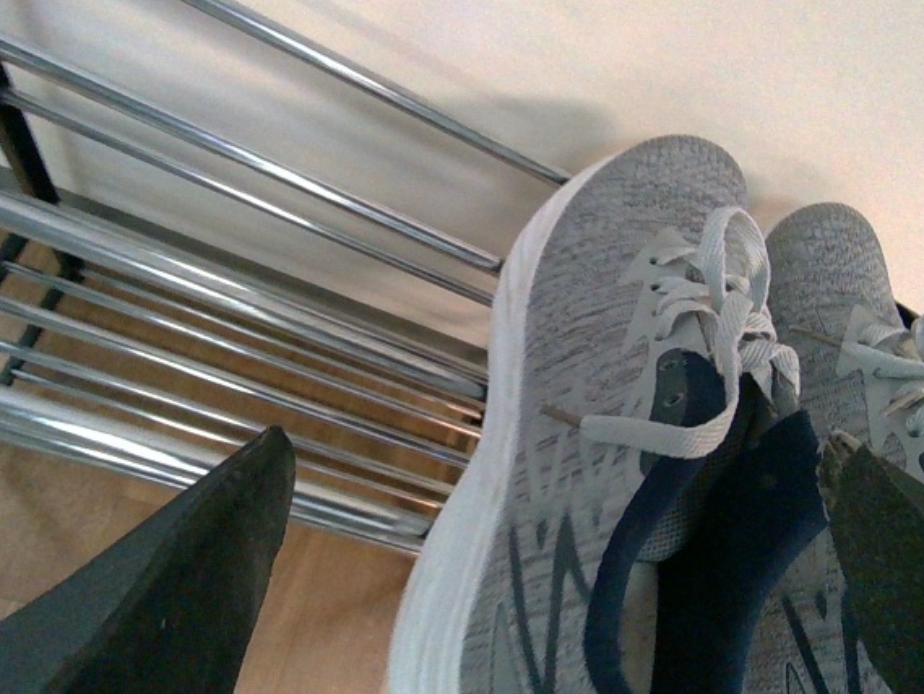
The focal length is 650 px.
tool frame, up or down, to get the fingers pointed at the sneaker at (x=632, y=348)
Move the gripper down.
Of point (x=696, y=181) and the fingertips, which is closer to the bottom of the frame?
The fingertips are nearer the bottom of the frame than point (x=696, y=181).
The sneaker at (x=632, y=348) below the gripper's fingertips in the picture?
No.
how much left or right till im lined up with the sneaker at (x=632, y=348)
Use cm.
It's 4cm to the right.
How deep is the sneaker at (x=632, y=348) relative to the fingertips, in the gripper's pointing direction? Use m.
About 0.10m along the axis.
